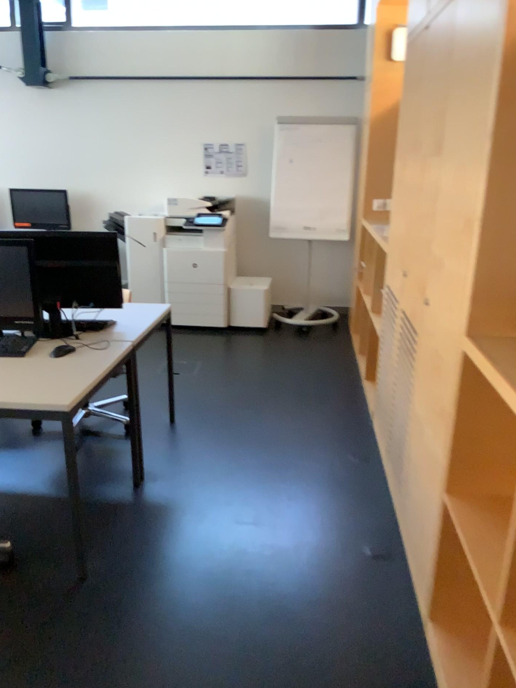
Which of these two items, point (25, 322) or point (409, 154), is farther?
point (409, 154)

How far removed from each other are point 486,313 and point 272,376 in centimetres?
279

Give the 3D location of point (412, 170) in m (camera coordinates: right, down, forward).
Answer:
(0.71, -0.79, 2.66)

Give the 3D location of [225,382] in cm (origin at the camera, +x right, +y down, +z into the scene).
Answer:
(-23, 28, 417)

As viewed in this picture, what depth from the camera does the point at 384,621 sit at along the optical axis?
2.03 meters

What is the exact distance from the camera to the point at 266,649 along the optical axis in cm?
192

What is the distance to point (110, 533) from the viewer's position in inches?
97.1

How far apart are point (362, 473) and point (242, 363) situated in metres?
1.80

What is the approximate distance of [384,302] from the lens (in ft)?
11.0

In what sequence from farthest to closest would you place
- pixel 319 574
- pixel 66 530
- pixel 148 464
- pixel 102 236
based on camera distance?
pixel 148 464
pixel 102 236
pixel 66 530
pixel 319 574

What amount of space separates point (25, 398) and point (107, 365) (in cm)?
40

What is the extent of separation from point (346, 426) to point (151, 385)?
1446mm

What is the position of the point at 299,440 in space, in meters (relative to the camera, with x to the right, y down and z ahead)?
(0.24, 0.55, 3.33)

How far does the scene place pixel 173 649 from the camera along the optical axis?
191 centimetres

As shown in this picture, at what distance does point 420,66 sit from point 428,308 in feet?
3.56

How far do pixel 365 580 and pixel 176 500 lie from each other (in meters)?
0.95

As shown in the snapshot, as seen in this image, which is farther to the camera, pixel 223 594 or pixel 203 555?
pixel 203 555

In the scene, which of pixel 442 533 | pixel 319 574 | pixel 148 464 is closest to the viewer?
pixel 442 533

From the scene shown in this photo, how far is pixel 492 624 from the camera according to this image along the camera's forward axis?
1.34 meters

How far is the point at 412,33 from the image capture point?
2703 mm

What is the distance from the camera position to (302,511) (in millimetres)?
2653

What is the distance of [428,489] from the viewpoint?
6.63 feet
